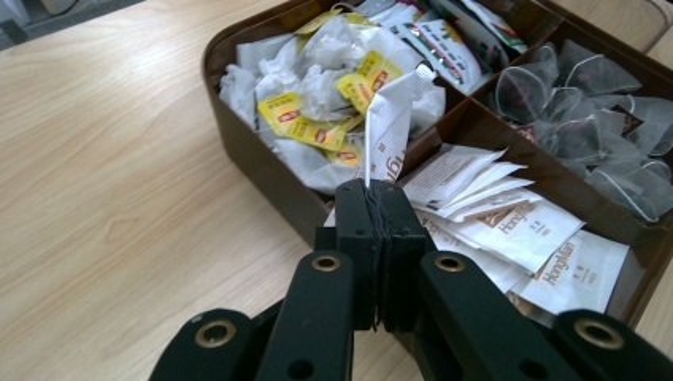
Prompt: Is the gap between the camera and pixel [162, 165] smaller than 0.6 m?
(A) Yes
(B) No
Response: (A)

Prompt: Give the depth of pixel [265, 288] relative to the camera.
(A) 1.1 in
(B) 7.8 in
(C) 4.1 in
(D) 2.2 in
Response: (B)

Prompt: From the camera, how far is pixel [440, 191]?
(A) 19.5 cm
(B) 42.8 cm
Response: (A)

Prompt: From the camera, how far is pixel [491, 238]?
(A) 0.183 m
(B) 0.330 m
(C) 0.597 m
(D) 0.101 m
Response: (A)

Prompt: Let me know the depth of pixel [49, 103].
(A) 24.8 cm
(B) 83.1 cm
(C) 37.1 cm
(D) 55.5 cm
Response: (A)

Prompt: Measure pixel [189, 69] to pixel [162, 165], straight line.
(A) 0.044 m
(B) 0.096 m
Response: (B)

